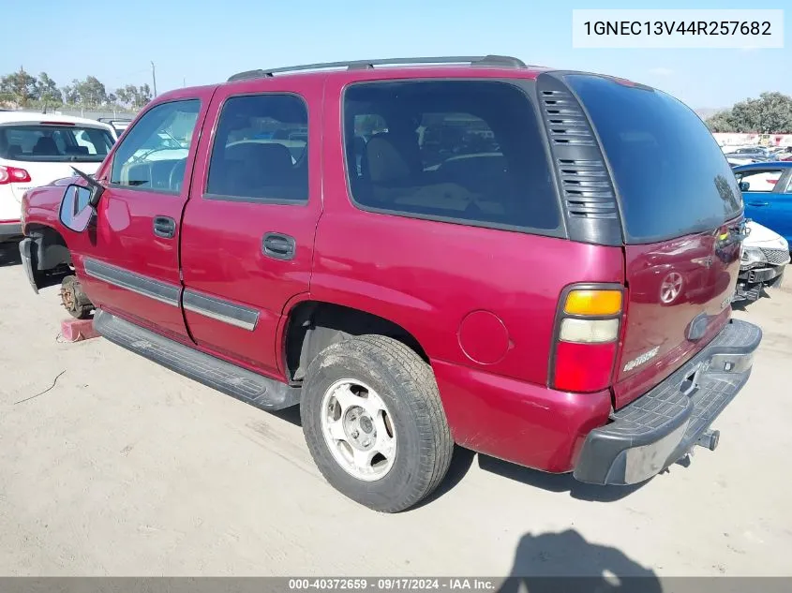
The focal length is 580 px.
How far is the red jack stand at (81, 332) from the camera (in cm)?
477.3
